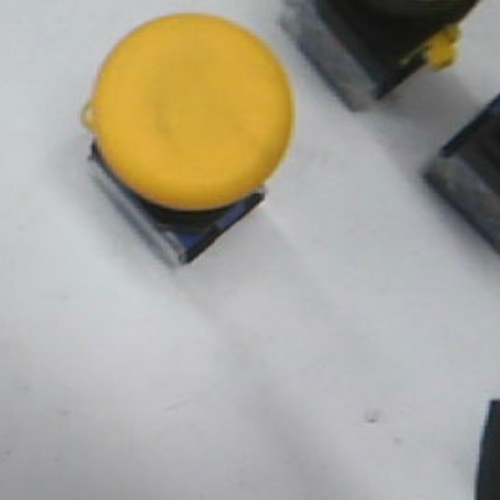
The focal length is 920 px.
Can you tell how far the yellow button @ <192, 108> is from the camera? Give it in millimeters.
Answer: The camera is 170 millimeters from the yellow button @ <192, 108>.
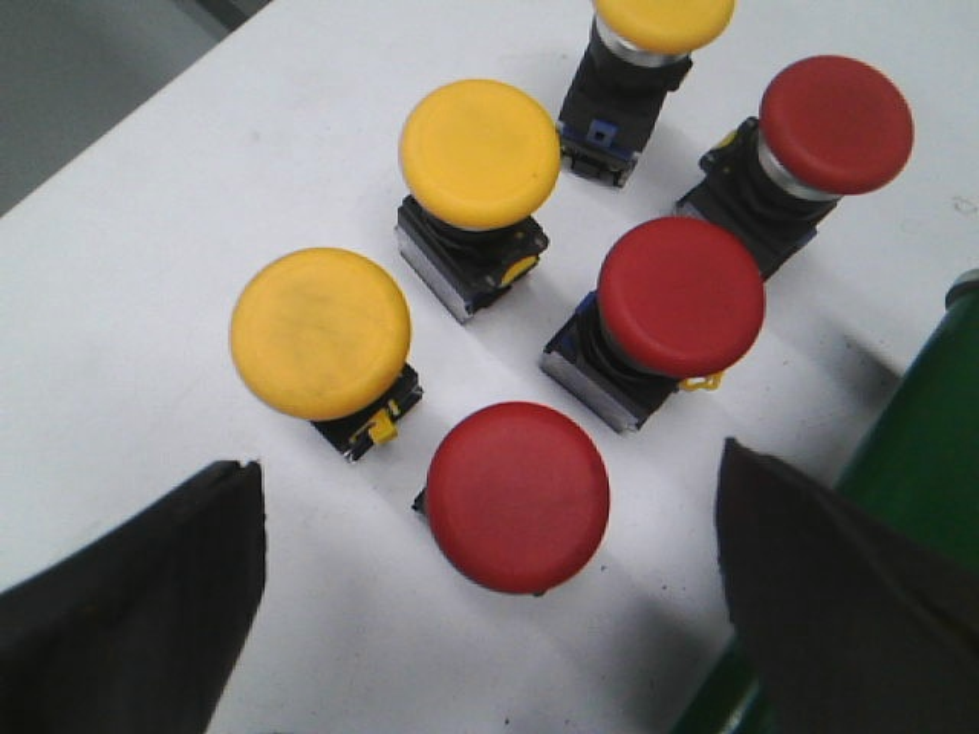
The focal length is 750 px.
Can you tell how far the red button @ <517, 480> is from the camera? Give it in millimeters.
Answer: The camera is 153 millimeters from the red button @ <517, 480>.
